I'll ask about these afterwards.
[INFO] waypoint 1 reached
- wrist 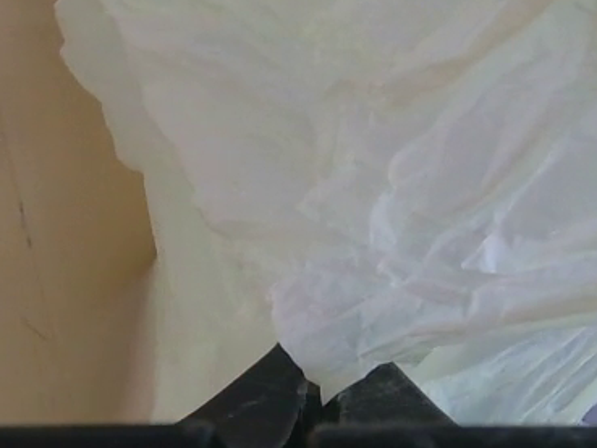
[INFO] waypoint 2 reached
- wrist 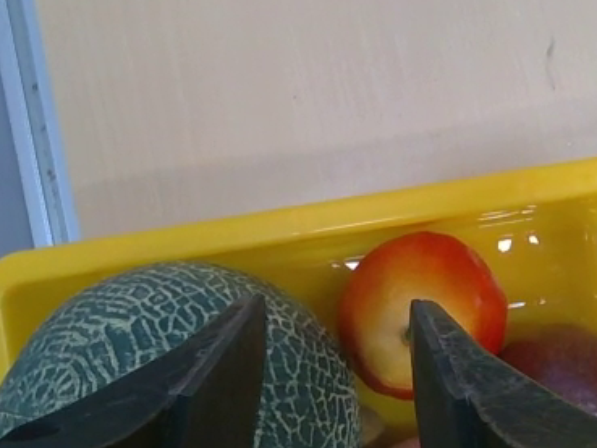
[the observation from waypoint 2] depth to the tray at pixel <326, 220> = 20.7 centimetres
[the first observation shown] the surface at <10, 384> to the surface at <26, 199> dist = 7.2 centimetres
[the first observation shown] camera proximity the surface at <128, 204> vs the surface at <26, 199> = the surface at <26, 199>
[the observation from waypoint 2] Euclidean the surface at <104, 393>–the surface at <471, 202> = 13.5 centimetres
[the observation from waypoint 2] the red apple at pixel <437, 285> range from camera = 19.7 centimetres
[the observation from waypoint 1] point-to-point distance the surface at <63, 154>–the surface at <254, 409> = 21.8 centimetres
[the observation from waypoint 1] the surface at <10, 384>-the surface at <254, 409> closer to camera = the surface at <254, 409>
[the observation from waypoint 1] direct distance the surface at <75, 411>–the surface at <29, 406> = 2.3 centimetres
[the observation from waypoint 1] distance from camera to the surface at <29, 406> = 26.4 centimetres
